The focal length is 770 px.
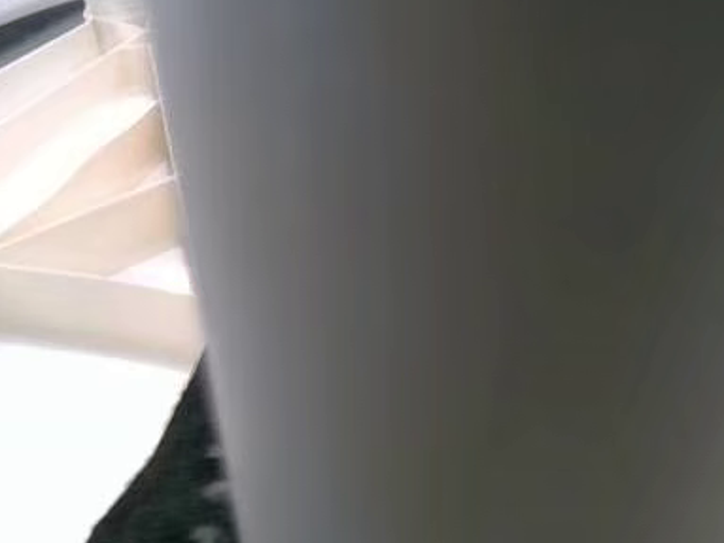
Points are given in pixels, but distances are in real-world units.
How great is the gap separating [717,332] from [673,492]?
1.4cm

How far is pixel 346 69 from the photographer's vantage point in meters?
0.042

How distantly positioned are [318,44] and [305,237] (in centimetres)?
1.2

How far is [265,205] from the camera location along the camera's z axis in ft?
0.162

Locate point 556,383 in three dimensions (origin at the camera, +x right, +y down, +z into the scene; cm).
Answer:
(1.3, 0.7, 4.9)

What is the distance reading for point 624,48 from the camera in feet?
0.130

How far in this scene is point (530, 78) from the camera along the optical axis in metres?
0.040

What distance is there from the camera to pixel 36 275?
0.734 ft

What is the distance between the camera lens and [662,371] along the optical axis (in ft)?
0.160

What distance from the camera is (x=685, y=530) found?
57mm

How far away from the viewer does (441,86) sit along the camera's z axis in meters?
0.041

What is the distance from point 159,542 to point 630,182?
0.045m

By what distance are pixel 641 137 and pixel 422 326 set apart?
0.056 feet

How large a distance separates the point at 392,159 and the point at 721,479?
0.034 metres

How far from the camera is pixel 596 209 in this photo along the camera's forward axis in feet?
0.142

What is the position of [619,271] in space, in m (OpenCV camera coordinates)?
(0.015, 0.000, 0.045)

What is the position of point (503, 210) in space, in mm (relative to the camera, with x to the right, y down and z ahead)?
(8, -3, 44)
